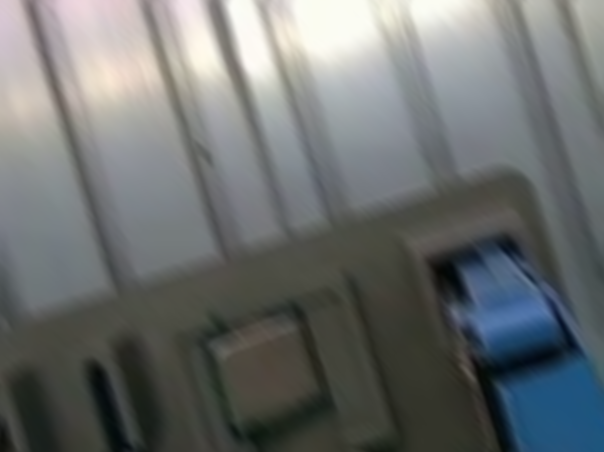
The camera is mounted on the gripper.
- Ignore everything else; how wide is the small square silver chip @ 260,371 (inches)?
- About 1.3 inches across.
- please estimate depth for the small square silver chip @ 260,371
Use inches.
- I'd say 14.0 inches.
